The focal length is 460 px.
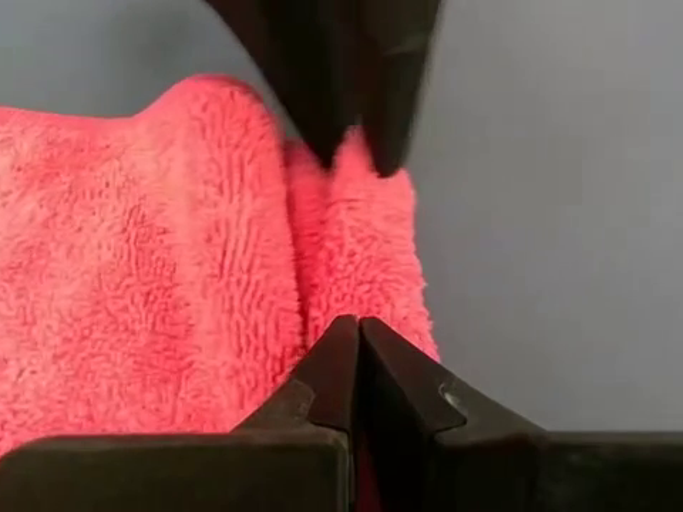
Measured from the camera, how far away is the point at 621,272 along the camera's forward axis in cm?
14.8

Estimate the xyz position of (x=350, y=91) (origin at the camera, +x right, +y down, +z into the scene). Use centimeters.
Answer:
(0.2, -4.4, 12.4)

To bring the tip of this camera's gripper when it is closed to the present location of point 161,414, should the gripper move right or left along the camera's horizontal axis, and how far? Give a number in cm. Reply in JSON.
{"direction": "left", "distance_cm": 5.1}

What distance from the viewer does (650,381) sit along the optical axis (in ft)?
0.438

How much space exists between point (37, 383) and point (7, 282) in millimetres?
32

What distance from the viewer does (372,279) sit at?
11.6 cm

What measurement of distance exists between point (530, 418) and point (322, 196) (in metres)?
0.083

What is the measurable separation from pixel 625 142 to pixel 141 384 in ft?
0.587

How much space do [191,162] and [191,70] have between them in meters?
0.055

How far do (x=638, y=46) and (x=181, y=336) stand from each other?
205 millimetres

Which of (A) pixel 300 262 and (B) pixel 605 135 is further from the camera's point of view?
(B) pixel 605 135

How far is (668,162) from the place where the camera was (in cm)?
16.7

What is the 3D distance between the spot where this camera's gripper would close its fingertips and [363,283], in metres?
0.014

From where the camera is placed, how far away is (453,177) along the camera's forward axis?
0.520ft

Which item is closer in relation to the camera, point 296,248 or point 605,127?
point 296,248

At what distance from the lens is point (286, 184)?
5.40 inches

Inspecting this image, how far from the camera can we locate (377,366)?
0.271ft

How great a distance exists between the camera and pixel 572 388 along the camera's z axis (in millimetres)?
131

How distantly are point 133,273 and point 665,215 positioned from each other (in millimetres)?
170

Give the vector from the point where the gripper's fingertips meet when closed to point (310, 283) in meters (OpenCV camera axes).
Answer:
(-0.011, -0.013, 0.013)

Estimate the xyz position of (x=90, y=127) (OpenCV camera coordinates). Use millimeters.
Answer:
(-84, -43, 148)

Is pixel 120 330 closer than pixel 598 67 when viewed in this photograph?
Yes

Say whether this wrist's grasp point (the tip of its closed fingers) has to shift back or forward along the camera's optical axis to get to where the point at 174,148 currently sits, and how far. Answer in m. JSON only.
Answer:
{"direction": "forward", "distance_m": 0.029}

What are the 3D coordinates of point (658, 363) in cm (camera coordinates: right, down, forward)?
(9.0, 3.1, 13.6)

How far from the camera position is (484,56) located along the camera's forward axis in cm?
18.4
